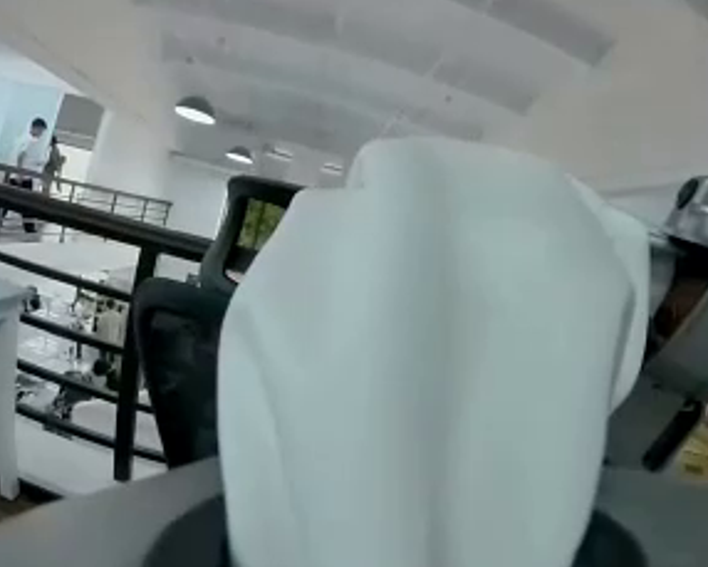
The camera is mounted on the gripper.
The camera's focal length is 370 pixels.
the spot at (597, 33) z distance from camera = 9.1 feet
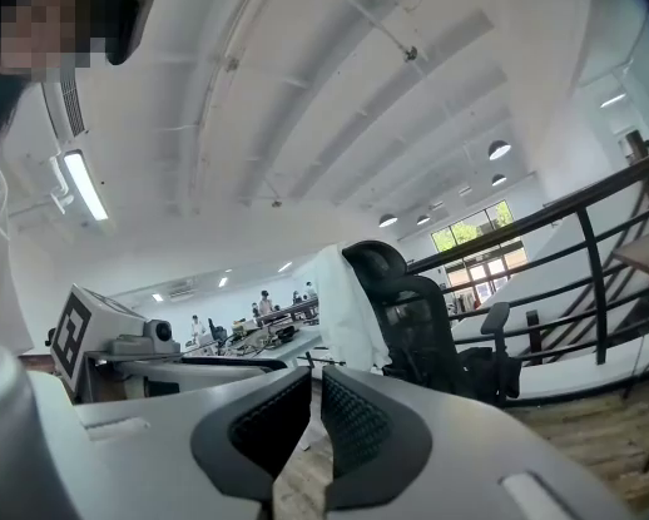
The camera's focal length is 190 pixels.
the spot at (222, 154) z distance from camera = 8.8 feet
